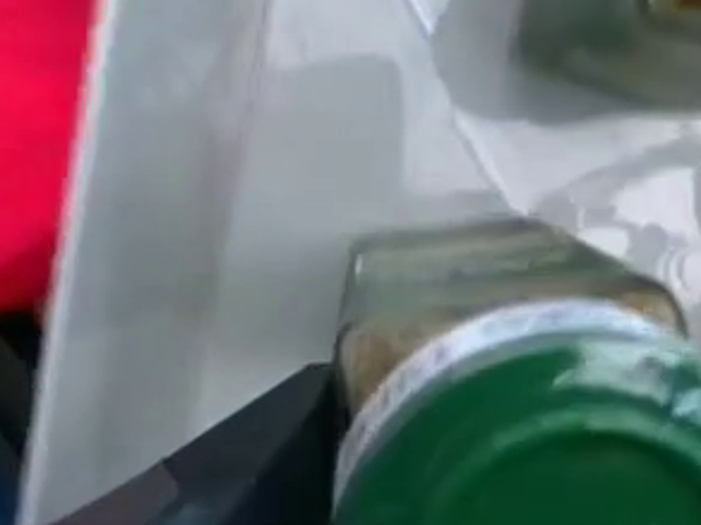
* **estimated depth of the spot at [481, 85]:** 16.5 centimetres.
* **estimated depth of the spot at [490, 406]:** 6.7 centimetres.
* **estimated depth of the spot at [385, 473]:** 6.8 centimetres.
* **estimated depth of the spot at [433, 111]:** 16.6 centimetres.
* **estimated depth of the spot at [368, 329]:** 9.9 centimetres.
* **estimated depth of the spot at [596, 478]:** 6.7 centimetres.
